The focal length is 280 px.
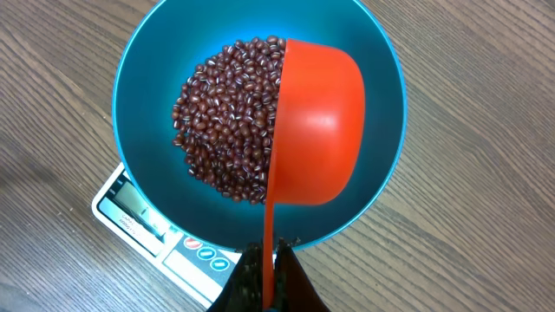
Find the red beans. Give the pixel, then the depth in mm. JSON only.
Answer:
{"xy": [220, 130], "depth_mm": 202}

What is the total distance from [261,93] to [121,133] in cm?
9.5

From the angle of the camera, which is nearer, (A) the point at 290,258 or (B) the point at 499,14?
(A) the point at 290,258

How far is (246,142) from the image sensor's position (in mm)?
202

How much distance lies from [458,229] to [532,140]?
11.4 cm

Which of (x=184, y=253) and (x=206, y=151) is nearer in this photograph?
(x=206, y=151)

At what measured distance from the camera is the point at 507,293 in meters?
0.26

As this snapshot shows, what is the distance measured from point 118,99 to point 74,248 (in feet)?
0.57

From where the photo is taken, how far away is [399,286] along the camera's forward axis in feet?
0.84

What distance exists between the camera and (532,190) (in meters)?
0.27

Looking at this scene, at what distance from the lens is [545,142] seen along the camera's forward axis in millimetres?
270

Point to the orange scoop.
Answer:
(316, 121)

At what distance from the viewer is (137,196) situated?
0.770 ft

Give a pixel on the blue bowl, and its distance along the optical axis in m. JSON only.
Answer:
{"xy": [139, 95], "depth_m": 0.172}

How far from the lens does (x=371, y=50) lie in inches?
6.71

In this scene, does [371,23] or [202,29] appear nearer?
[371,23]

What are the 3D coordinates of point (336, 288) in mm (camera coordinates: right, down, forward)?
(56, 121, 254)

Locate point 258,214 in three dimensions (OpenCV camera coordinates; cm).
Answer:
(-1.2, 4.3, 20.2)

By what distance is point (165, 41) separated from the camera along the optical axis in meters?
0.18

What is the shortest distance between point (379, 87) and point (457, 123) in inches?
5.67
